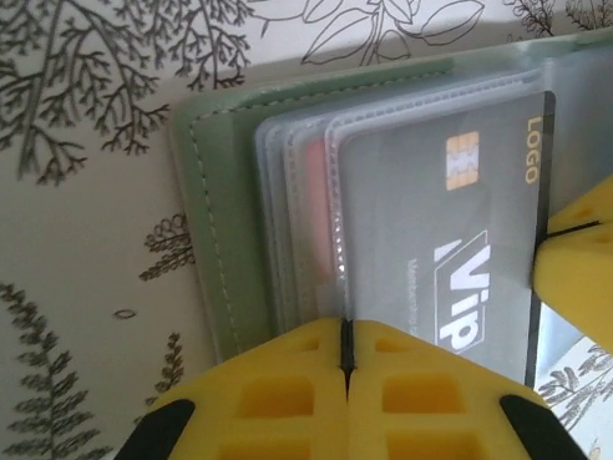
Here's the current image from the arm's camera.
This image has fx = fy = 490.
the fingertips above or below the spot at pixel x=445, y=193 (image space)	below
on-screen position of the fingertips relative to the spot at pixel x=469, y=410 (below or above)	above
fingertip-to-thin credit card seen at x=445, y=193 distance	37 millimeters
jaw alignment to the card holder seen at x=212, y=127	left by 22 millimeters, then up by 43 millimeters
